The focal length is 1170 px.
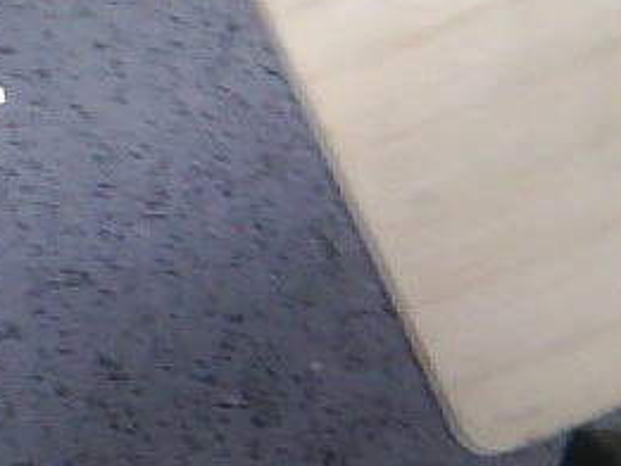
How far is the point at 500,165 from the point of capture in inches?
11.73

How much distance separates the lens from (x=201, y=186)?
31.1 cm

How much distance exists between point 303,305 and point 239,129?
51mm

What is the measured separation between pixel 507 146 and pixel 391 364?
0.205ft

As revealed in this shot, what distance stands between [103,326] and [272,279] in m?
0.046

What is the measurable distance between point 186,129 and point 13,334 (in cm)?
7.1

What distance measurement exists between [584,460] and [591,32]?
0.213 metres

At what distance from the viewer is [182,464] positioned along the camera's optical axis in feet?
0.969

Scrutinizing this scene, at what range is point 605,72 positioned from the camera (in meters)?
0.304

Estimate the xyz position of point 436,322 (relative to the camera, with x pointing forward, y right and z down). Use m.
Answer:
(0.289, 0.030, 0.021)

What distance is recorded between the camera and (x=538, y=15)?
30.6 cm

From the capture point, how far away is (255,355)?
0.992 feet

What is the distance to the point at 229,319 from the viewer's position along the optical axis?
0.304 meters

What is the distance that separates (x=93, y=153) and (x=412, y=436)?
111 millimetres

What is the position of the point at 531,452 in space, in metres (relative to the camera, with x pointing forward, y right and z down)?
(0.302, 0.054, 0.054)

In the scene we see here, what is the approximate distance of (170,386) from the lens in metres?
0.299

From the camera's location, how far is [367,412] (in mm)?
301

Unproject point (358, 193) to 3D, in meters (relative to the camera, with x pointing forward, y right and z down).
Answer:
(0.294, 0.012, -0.010)
